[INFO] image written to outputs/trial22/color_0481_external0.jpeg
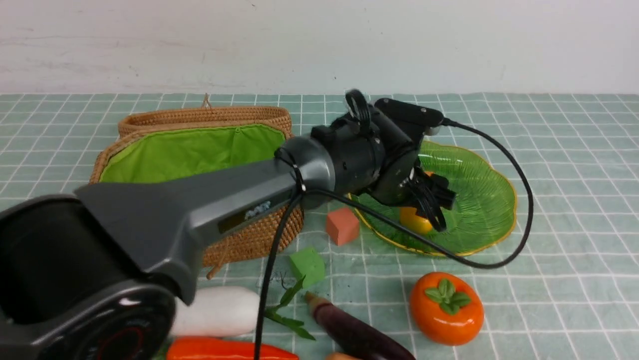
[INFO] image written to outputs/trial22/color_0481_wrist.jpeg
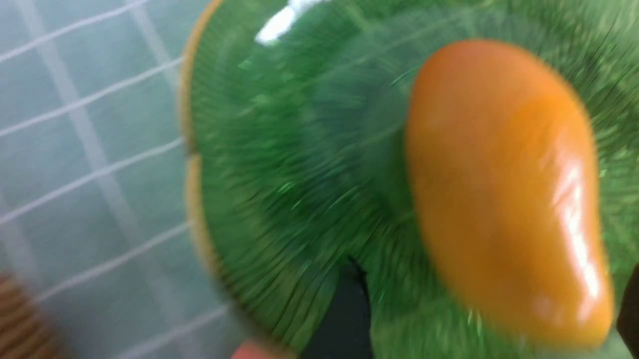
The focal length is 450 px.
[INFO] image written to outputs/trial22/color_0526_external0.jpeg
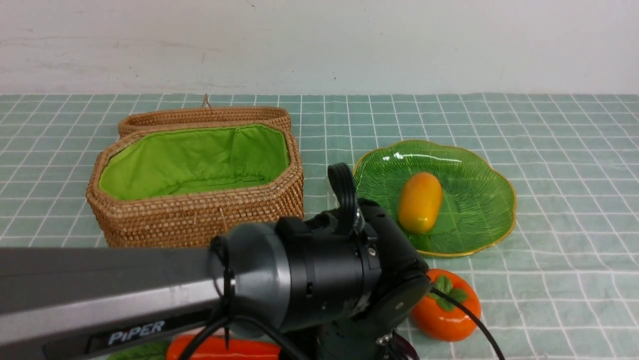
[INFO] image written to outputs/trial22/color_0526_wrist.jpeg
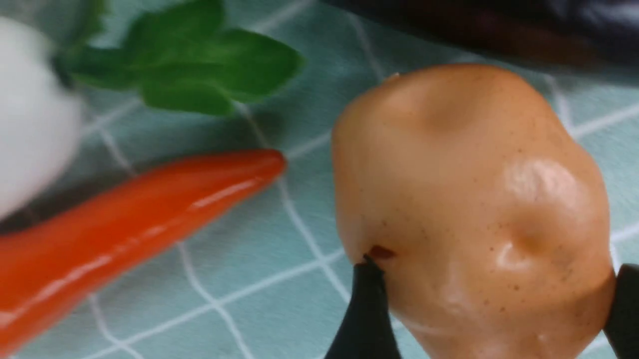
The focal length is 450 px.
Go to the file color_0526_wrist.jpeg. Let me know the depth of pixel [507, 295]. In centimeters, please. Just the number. 9.8
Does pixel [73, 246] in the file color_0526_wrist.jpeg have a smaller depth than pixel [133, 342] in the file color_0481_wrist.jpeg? Yes
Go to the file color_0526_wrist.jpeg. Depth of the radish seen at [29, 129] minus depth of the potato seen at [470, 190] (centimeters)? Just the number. 2.8
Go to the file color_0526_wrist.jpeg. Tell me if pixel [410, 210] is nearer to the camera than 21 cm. Yes
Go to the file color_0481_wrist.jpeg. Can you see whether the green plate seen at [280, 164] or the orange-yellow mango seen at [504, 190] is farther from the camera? green plate
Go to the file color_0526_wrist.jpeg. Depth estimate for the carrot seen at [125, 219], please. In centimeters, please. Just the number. 14.3
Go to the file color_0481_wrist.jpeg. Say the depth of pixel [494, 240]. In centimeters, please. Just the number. 14.7
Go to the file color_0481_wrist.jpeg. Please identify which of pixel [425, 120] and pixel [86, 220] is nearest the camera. pixel [425, 120]
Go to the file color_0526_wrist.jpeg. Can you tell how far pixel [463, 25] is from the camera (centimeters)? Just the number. 10.3
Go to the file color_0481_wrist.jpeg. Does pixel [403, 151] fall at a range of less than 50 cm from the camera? Yes
